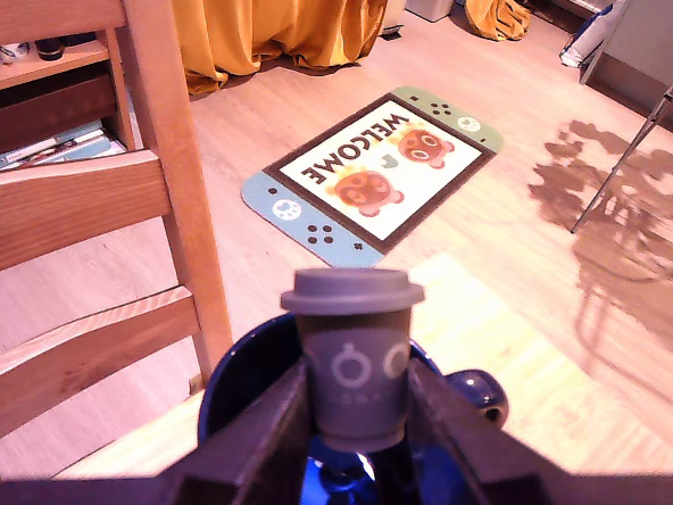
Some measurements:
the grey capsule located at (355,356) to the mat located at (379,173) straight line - 1370 millimetres
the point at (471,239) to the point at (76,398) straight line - 964 millimetres
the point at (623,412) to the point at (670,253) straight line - 1372 millimetres
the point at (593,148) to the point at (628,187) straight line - 188 millimetres
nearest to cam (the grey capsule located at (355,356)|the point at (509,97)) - the grey capsule located at (355,356)
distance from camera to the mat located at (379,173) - 1456 millimetres
